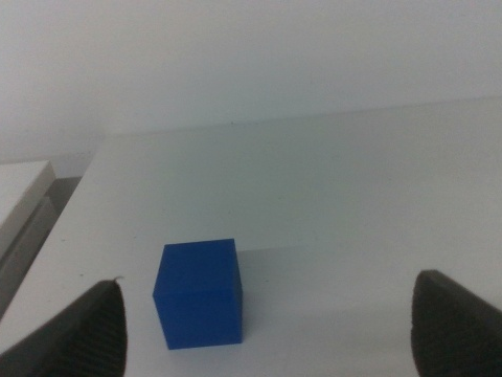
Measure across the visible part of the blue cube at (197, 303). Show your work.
Actual span ≈ 6.8 cm
Edges: (192, 242), (202, 346)
Span in the image = sqrt((202 - 192)^2 + (346 - 242)^2) = 104 px
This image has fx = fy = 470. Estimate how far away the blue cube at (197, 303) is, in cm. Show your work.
Distance = focal length * actual span / span in the image = 470 * 6.8 / 104 = 30.7 cm
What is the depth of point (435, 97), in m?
0.612
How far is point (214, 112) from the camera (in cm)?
61.7
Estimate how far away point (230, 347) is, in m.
0.314
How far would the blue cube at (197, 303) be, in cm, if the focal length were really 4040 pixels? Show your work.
Distance = focal length * actual span / span in the image = 4040 * 6.8 / 104 = 264.2 cm
